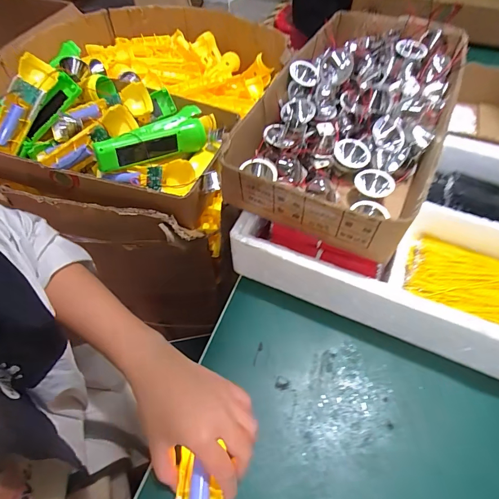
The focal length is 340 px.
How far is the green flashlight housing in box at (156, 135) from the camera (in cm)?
52.4
